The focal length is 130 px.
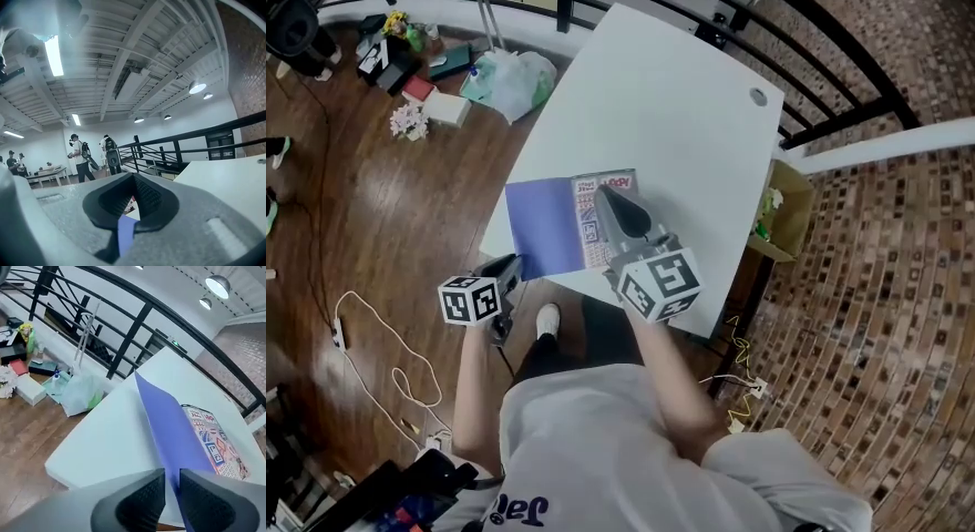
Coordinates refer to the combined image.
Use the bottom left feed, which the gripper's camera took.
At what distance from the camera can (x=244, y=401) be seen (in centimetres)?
132.5

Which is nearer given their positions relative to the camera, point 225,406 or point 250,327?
point 225,406

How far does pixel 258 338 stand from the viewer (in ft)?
5.404

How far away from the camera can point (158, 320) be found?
17.888 ft

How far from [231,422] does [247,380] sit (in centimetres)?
83.0

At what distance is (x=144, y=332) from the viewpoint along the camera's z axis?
6.043 m

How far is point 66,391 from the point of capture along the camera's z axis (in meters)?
0.929

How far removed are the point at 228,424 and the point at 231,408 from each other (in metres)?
0.237

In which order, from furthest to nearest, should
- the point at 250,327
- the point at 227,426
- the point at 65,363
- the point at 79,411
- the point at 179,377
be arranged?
the point at 250,327
the point at 65,363
the point at 79,411
the point at 179,377
the point at 227,426

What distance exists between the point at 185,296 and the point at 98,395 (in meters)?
5.878

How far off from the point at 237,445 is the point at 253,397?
1.531 m

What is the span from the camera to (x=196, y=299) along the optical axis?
421.9 centimetres

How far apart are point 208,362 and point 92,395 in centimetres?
410.2

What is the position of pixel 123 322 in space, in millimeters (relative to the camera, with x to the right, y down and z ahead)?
(-596, -3503, 5656)

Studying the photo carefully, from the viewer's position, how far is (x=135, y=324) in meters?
1.058

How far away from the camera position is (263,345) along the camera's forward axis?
143.1 cm

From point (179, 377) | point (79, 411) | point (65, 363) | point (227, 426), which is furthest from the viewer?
point (65, 363)

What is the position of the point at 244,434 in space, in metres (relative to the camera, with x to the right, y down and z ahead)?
(0.451, 0.149, 0.382)

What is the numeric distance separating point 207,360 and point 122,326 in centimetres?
418.1

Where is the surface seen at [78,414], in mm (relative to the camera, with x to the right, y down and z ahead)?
(-392, 106, 933)

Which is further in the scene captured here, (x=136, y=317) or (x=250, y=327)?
(x=250, y=327)

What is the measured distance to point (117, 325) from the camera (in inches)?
229.94

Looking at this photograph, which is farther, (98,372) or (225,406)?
(98,372)
